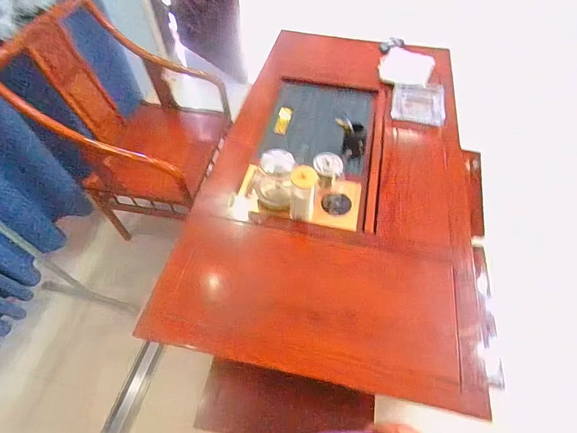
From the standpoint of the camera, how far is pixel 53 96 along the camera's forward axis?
1.185 m

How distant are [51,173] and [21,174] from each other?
0.116m

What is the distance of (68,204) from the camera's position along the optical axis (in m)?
1.434

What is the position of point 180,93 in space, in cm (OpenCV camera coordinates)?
(-87.1, -98.8, 265.8)

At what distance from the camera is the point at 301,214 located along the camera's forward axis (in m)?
0.919

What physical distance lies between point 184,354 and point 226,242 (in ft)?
2.036

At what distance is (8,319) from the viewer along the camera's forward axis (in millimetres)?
1240

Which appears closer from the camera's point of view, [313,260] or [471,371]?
[471,371]

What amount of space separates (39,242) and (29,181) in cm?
24.9

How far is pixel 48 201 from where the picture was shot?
1.370 metres

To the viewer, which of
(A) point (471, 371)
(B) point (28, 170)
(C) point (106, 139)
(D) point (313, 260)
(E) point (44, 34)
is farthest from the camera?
(C) point (106, 139)

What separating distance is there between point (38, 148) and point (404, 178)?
1400 mm

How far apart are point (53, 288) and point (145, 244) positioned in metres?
0.388

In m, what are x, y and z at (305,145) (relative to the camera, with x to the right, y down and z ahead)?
(0.062, -0.266, 1.227)

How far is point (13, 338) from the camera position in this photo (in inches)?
49.63

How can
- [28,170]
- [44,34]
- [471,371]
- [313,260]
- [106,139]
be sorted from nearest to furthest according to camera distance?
[471,371] < [313,260] < [44,34] < [28,170] < [106,139]

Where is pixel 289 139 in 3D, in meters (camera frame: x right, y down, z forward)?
(0.003, -0.289, 1.237)

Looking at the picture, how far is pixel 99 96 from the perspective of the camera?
1373 millimetres

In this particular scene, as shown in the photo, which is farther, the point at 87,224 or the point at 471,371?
the point at 87,224

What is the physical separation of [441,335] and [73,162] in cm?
154.7

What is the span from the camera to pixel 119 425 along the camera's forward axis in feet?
3.928

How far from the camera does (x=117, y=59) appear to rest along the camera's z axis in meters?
1.430

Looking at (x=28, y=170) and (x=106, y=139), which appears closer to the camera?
(x=28, y=170)
